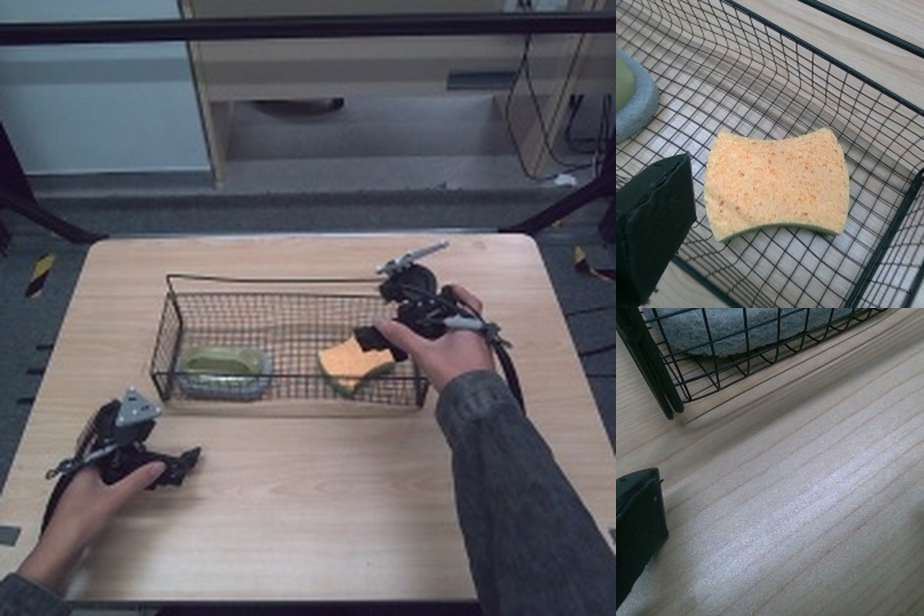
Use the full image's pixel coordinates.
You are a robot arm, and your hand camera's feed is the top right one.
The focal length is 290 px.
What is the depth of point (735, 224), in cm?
18.8
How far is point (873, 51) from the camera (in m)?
0.279
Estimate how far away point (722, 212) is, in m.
0.191
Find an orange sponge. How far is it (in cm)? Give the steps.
Location: (777, 182)
Endpoints: (704, 188), (847, 182)
Size in the image = √((847 − 704)² + (188 − 182)²) = 143 px
True size ≈ 9.9 cm
Depth = focal length × true size / size in the image = 290 × 9.9 / 143 = 20.1 cm
